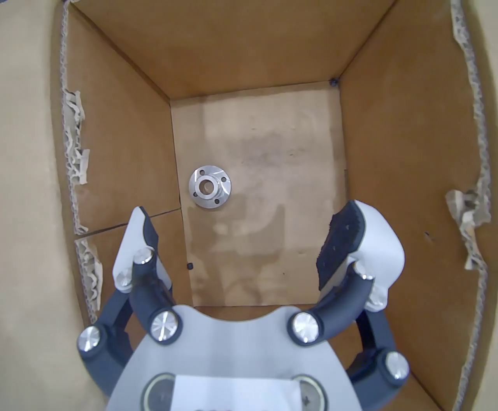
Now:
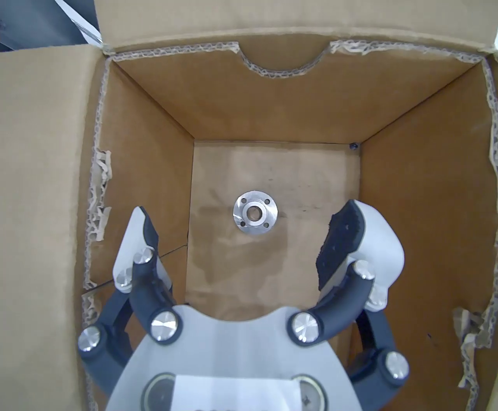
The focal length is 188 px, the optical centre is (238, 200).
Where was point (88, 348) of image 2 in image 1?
on the gripper
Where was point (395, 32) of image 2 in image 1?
out of view
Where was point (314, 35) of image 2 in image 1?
out of view
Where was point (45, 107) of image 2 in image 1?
out of view
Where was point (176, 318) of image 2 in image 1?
on the gripper
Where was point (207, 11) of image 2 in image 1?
out of view
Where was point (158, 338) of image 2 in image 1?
on the gripper
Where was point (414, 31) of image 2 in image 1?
out of view
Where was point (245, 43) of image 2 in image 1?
out of view
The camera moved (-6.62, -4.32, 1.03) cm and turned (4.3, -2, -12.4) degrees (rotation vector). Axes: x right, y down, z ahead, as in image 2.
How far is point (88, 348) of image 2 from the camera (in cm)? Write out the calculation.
Match in image 1: it moves with the camera, so can't triangulate
Depth by eye ≈ 6.0 cm
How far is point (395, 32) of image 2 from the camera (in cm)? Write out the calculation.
Match in image 1: out of view, so can't triangulate
Depth by eye ≈ 8.4 cm
